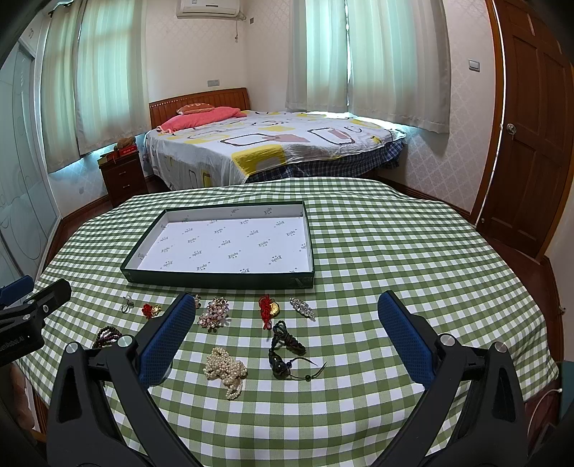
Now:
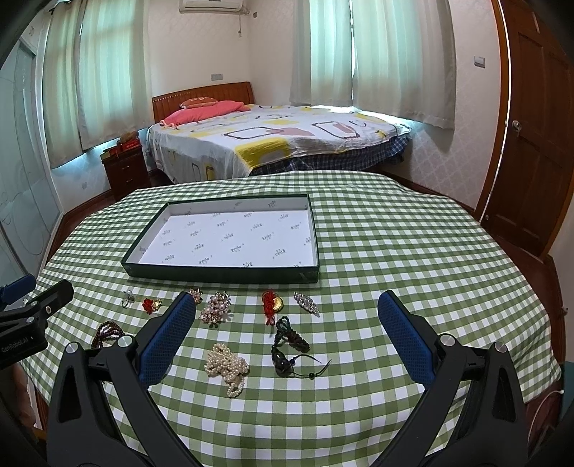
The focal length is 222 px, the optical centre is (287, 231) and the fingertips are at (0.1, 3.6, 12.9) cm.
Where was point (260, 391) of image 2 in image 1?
[258, 393]
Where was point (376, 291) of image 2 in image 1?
[370, 296]
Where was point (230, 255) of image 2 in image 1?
[227, 261]
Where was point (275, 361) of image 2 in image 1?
[272, 364]
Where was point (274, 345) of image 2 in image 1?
[271, 348]
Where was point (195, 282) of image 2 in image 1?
[193, 288]
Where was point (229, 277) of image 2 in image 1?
[226, 283]
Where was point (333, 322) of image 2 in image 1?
[329, 326]
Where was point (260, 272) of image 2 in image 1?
[256, 278]
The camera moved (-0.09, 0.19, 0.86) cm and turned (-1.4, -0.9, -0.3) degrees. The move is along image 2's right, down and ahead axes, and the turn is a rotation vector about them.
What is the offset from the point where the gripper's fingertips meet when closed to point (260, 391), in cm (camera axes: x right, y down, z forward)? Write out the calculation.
In image 1: (258, 393)
Lens distortion: too large to triangulate
Depth ≈ 18.5 cm
Right of the camera ≈ -2.8 cm
Down from the camera ≈ 16.5 cm
Offset = (right, down, depth) - fingertips = (-2.8, 16.5, 18.5) - (0.1, 3.6, 12.9) = (-2.9, 12.9, 5.6) cm
Would closing now pinch that exact spot? no
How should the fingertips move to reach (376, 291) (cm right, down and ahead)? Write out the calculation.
In image 1: (370, 296)
Lens distortion: small
With the camera's turn undone = (370, 296) rotated by (1.4, 0.9, 0.3) degrees = (373, 291)
Shift in x = 373 - 376 = -3 px, too small to triangulate
Depth ≈ 28.7 cm
Right of the camera ≈ 12.6 cm
Down from the camera ≈ 8.5 cm
Offset = (right, down, depth) - fingertips = (12.6, 8.5, 28.7) - (0.1, 3.6, 12.9) = (12.5, 4.9, 15.8) cm
Would closing now pinch that exact spot? no
